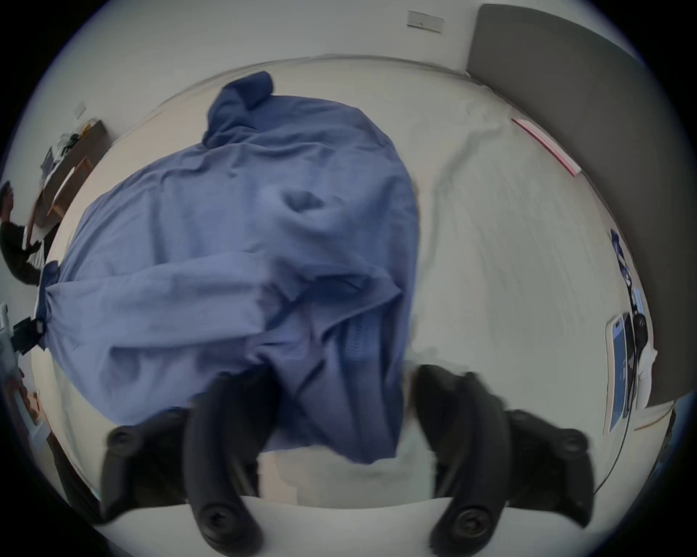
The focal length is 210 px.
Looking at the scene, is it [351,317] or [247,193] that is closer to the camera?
[351,317]

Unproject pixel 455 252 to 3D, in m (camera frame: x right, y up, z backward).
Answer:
(0.075, 0.019, -0.132)

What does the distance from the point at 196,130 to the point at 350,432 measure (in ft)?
1.529

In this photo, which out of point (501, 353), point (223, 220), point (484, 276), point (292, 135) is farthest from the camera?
point (292, 135)

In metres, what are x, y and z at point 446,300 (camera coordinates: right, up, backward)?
(0.061, -0.013, -0.119)

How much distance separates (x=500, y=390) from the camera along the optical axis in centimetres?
9.5

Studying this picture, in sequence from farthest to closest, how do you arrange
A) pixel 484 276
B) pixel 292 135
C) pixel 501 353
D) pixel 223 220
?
1. pixel 292 135
2. pixel 223 220
3. pixel 484 276
4. pixel 501 353

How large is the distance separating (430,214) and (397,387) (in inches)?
4.87

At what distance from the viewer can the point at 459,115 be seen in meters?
0.247

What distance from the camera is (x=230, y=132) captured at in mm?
183

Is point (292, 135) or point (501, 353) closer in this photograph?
point (501, 353)

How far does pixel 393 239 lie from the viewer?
13.7 centimetres

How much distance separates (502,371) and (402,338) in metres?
0.074

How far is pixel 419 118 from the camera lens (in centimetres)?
22.1

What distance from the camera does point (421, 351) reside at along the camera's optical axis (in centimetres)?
10.8

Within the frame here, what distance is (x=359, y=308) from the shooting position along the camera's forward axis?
0.113 m

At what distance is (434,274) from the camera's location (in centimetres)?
12.5

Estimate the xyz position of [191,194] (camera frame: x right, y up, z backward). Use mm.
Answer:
(-164, 88, -162)

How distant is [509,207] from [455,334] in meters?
0.148

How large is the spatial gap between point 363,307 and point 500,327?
0.310 feet

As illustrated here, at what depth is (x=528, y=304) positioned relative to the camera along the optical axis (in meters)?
0.117

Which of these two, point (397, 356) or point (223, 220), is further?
point (223, 220)

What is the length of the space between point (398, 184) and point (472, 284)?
97 mm
